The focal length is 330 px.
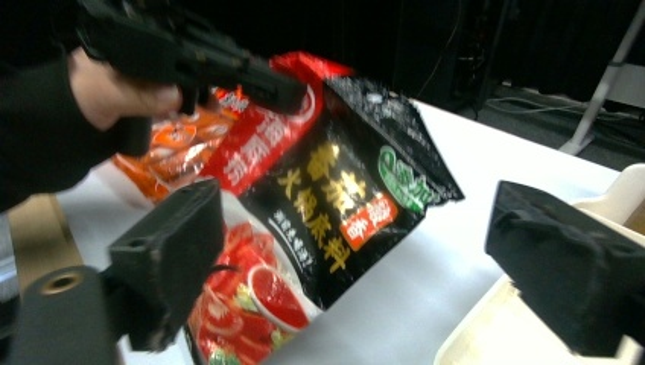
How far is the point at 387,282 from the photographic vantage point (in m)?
0.280

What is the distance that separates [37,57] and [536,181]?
120.5 cm

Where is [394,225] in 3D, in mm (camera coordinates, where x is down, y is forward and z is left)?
(24, 178, -39)

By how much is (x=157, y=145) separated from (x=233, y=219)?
26.0 cm

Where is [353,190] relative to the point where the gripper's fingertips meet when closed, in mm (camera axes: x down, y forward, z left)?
(-1, 78, -9)

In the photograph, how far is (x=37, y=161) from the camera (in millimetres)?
223

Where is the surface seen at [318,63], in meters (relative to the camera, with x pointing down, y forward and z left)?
(-0.076, 0.211, 0.002)

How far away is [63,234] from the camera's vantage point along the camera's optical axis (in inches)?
13.58

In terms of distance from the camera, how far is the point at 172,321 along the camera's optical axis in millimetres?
68

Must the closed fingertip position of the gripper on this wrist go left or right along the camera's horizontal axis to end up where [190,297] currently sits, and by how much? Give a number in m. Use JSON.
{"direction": "left", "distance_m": 0.039}

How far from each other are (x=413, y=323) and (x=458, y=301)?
0.043 meters

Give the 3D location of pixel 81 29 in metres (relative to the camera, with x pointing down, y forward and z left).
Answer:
(-0.083, 0.178, 0.130)

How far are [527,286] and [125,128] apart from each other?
259mm

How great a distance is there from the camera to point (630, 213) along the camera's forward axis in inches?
9.85

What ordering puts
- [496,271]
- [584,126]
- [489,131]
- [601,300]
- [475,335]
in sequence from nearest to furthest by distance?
[601,300], [475,335], [496,271], [489,131], [584,126]

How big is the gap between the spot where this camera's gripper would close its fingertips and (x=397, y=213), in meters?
0.074

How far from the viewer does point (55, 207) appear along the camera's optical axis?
379mm

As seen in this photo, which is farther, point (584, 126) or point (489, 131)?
point (584, 126)

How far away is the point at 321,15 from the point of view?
156.1 cm

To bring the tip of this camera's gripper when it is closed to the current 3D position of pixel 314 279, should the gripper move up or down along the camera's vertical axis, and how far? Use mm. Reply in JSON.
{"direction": "down", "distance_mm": 51}

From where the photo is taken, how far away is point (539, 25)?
1818 millimetres

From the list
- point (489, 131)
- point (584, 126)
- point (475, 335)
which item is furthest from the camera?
point (584, 126)

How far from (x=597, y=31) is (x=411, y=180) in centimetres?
214.5

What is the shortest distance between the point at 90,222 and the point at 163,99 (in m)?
0.229

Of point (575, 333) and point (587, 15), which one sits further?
point (587, 15)

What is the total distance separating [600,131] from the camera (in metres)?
1.627

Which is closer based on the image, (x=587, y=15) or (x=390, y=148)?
(x=390, y=148)
